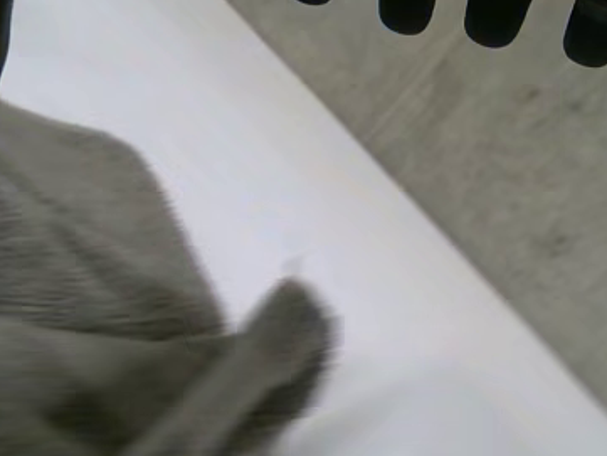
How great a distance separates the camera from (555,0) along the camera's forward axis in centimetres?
59.9

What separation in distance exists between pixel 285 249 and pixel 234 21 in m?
0.41

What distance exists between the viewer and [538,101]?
61.2cm

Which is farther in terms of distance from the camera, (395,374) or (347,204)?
(347,204)

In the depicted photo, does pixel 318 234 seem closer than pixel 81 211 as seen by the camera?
No

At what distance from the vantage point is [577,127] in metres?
0.59

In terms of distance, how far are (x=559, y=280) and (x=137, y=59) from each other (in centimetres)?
41.4

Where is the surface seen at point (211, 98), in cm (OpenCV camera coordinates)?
(-7.6, -10.5, 54.6)

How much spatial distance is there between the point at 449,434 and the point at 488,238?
11.35 inches

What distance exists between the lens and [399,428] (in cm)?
36.7

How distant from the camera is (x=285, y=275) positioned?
1.347 feet

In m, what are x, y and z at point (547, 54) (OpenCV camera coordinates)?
(0.217, -0.154, 0.605)

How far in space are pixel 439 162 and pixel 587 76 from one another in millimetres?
152

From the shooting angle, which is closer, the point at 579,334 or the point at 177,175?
the point at 177,175

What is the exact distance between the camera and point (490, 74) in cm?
63.5

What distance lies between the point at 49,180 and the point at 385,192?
1.267ft

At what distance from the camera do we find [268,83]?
66.6 centimetres

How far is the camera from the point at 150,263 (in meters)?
0.32

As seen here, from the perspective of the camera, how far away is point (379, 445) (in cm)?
34.4

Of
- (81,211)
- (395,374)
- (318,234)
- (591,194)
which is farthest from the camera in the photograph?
(591,194)

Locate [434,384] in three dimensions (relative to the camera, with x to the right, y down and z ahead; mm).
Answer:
(85, 102, 429)

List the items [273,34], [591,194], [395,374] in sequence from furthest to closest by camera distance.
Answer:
[273,34], [591,194], [395,374]

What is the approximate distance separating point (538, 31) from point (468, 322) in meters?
0.27
